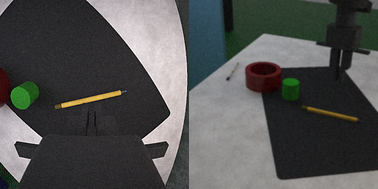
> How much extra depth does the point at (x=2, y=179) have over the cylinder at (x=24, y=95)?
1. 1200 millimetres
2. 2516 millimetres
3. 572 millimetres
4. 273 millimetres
1. 1200 millimetres
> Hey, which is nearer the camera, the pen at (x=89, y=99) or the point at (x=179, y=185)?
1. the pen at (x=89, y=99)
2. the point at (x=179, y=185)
1. the pen at (x=89, y=99)
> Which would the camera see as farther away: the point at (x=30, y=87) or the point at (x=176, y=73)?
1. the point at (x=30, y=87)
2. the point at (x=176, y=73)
2. the point at (x=176, y=73)
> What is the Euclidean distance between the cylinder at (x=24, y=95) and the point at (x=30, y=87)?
22 millimetres.
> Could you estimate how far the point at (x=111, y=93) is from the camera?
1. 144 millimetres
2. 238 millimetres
2. 238 millimetres
